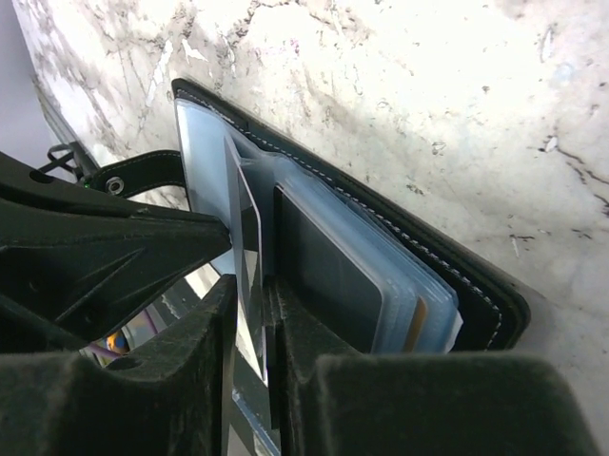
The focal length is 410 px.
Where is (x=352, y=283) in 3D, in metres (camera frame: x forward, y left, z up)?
(0.106, -0.012, -0.014)

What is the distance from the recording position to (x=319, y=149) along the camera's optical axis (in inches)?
4.83

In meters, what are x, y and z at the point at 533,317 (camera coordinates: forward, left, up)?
(0.088, -0.047, -0.019)

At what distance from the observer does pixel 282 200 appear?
0.13 meters

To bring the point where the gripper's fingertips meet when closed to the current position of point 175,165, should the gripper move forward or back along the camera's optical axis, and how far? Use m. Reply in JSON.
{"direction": "forward", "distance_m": 0.055}

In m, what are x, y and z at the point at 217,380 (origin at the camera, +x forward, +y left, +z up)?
(0.082, 0.018, -0.031)

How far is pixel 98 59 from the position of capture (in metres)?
0.27

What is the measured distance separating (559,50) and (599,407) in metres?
0.07

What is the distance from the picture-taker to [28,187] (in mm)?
151

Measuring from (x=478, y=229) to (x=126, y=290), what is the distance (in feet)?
0.49

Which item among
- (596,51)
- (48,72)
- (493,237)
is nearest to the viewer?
(596,51)

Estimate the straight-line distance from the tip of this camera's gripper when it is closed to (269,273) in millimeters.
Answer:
7

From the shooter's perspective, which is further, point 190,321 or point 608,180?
point 190,321

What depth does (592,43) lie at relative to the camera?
0.210 feet

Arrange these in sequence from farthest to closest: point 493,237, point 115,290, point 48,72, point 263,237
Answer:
point 48,72 > point 115,290 > point 263,237 > point 493,237

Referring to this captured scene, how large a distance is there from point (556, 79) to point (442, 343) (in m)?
0.06

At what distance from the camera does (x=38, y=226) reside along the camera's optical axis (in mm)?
143

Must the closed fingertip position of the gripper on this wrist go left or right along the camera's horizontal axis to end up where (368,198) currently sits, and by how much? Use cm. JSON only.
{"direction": "right", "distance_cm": 3.5}

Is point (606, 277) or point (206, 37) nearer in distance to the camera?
point (606, 277)

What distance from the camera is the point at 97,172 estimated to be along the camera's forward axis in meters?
0.19

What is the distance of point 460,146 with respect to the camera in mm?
87

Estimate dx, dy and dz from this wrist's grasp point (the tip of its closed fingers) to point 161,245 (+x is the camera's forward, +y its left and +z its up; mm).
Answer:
(22, 42, 12)

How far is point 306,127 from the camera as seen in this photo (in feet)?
0.40

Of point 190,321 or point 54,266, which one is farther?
point 54,266

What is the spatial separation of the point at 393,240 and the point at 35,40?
1.705 feet

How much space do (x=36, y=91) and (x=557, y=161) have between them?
28.00 inches
